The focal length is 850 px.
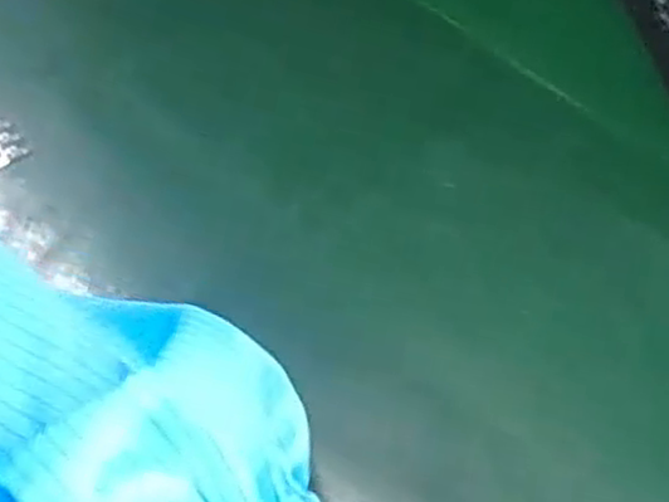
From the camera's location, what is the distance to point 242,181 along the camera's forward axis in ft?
1.925

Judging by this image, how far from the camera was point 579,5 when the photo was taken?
44.8 centimetres

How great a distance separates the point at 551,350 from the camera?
357 mm

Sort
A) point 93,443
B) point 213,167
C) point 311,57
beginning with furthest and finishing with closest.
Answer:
point 213,167 → point 311,57 → point 93,443

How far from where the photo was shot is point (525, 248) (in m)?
0.381

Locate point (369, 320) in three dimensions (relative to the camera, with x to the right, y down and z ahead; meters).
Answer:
(0.016, 0.030, 0.382)

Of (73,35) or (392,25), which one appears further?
(73,35)

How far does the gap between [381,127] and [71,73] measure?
0.206m

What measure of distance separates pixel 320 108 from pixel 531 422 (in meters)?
0.272

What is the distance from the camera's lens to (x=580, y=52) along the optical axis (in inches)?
17.07

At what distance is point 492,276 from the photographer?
1.239 feet

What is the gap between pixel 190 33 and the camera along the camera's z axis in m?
0.534

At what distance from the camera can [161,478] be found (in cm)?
24.2

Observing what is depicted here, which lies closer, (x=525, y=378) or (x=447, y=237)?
(x=525, y=378)

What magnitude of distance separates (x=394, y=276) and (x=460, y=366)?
0.061 metres

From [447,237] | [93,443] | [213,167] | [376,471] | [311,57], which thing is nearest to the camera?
[93,443]

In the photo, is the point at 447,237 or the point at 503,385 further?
the point at 447,237

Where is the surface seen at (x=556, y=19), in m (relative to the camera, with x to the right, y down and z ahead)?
(0.121, -0.126, 0.446)

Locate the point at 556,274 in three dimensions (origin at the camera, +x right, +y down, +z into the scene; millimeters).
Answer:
(99, 10, 374)

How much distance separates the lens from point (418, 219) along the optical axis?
15.98 inches

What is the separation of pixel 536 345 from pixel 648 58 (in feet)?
0.563

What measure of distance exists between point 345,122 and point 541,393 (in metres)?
0.255

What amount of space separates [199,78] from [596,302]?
30.8 centimetres
